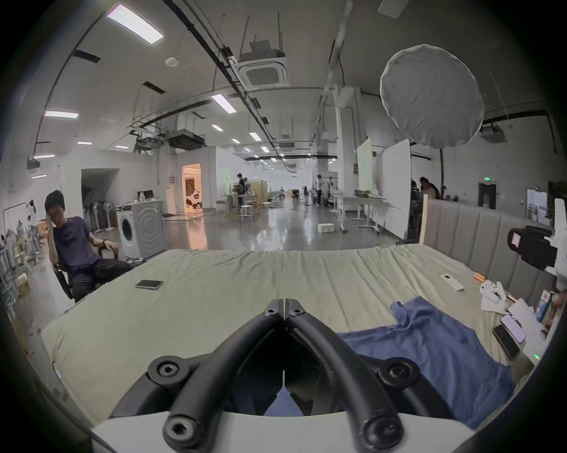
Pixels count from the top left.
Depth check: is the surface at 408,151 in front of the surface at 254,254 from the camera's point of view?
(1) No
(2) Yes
1

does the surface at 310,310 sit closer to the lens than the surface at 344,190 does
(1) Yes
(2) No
1

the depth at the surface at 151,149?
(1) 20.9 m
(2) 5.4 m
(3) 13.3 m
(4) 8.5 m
2

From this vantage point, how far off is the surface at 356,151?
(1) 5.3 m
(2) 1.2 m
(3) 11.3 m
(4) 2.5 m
1

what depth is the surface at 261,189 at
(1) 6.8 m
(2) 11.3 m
1

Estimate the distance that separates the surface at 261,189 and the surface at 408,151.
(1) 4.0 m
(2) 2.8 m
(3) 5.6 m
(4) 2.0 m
3

